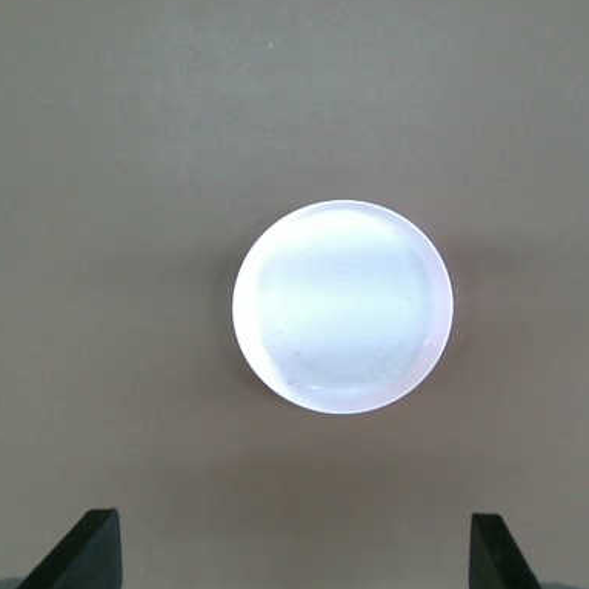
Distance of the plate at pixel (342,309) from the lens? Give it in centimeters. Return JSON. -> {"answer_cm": 51.7}
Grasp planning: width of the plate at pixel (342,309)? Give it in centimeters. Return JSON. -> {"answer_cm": 18.5}
